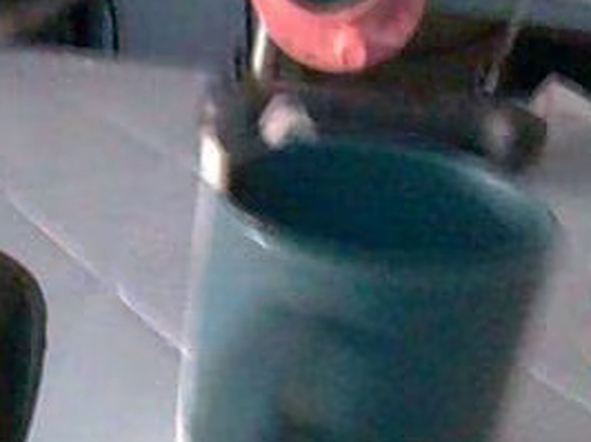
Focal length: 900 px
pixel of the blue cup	x=356, y=363
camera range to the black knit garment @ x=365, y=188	Not in this picture
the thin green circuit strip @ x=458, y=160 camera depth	Not in frame
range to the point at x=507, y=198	19 centimeters
